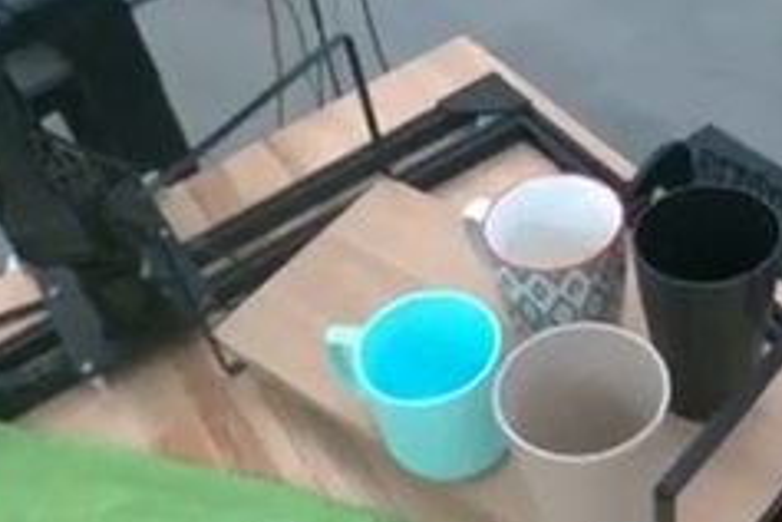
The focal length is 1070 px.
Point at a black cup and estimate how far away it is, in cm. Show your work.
Position in the image: (707, 226)
Edge pixels: (645, 302), (770, 302)
Size in the image = 770 - 645 = 125 px
Actual size ≈ 6.4 cm
Depth = focal length × actual size / size in the image = 1070 × 6.4 / 125 = 54.8 cm
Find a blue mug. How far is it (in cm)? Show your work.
Position in the image: (414, 361)
Edge pixels: (412, 295), (417, 474)
Size in the image = √((417 - 412)² + (474 - 295)²) = 179 px
Actual size ≈ 10.8 cm
Depth = focal length × actual size / size in the image = 1070 × 10.8 / 179 = 64.6 cm
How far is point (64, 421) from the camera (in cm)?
86.0
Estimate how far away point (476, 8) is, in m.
2.613
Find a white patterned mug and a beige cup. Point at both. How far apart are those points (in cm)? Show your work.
White patterned mug: pixel (552, 226), depth ≈ 64.5 cm
Beige cup: pixel (582, 398), depth ≈ 57.7 cm
Gap in the image plane ≈ 10.2 cm
Depth gap = 64.5 - 57.7 = 6.8 cm
Straight-line distance = √(gap in the image plane² + depth gap²) = √(10.2² + 6.8²) = 12.3 cm
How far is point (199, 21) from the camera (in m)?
2.745
